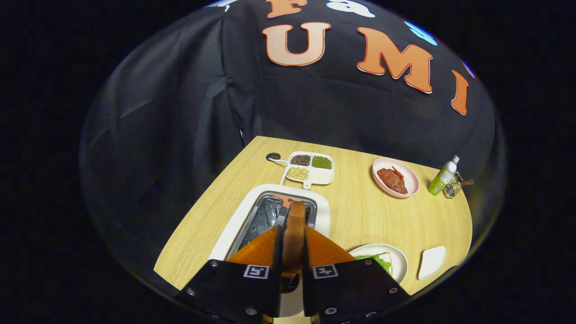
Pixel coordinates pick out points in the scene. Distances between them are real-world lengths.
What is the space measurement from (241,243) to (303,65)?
0.721 m

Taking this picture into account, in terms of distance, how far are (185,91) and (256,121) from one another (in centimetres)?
48.3

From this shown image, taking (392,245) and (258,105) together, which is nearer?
(392,245)

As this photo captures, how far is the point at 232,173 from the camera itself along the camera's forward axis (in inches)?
18.54

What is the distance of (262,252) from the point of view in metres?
0.087

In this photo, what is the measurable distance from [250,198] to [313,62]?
2.129 ft

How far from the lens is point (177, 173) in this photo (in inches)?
24.04

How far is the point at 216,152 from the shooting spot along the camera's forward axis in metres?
0.799

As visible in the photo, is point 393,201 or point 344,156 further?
point 344,156

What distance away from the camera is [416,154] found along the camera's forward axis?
557 mm

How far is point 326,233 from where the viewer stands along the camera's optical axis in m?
0.154

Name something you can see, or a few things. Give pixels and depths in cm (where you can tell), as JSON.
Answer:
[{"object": "light wooden table", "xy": [359, 211], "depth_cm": 35.8}, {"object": "small white tray", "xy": [432, 261]}, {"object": "white toaster", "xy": [274, 211]}, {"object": "white plate", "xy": [398, 260]}, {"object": "leafy greens", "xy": [380, 261]}, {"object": "green bottle", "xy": [443, 176]}]

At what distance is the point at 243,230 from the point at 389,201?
42.6cm

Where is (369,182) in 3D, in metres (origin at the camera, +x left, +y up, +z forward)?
(-0.261, -0.054, 0.450)

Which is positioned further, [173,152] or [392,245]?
[173,152]

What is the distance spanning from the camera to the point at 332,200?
0.391 metres

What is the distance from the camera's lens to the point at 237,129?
0.849 m

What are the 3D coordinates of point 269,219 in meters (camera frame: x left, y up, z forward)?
(0.033, -0.087, 0.202)
